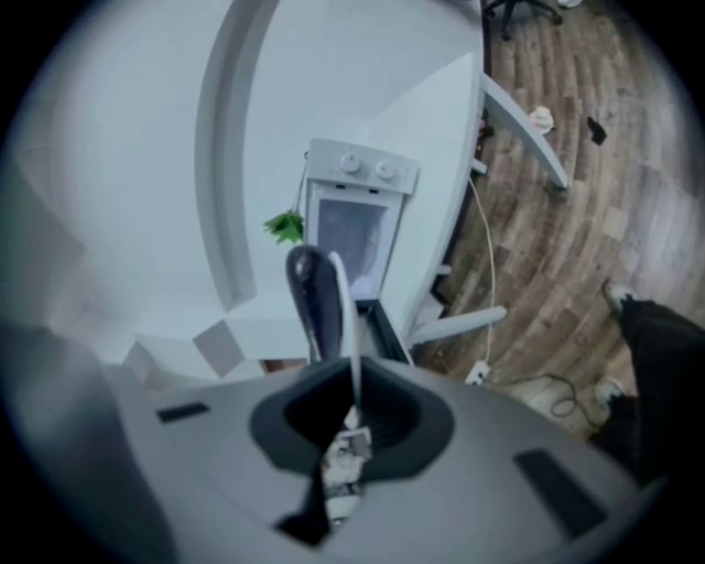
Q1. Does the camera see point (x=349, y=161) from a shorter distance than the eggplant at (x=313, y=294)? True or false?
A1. false

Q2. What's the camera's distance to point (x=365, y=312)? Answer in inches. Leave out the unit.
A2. 19.5

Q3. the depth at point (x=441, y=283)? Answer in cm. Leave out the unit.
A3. 122.1

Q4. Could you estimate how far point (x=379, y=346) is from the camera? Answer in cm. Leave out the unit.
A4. 40.6

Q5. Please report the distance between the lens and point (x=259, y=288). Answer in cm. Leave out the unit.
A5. 89.9

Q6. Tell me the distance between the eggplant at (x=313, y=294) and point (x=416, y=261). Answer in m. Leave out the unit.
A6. 0.309

